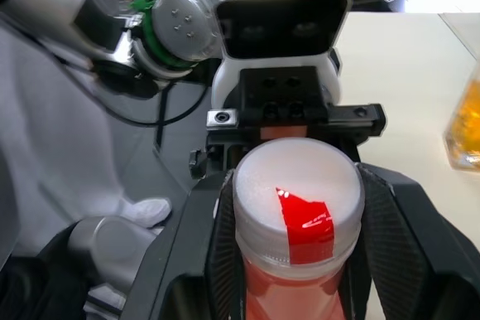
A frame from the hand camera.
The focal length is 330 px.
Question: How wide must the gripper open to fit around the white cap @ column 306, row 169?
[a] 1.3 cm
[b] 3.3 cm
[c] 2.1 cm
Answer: b

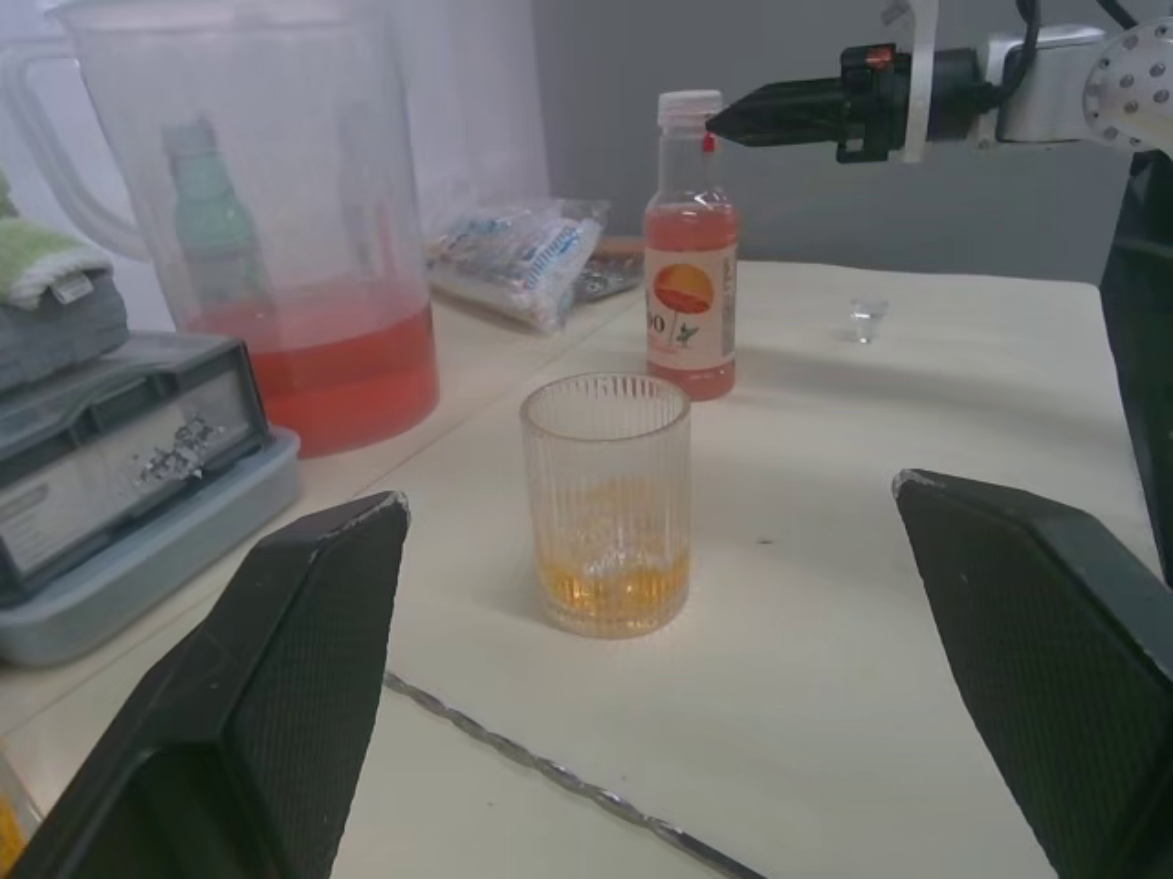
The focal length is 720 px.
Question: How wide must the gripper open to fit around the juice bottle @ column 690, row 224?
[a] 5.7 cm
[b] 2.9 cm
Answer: a

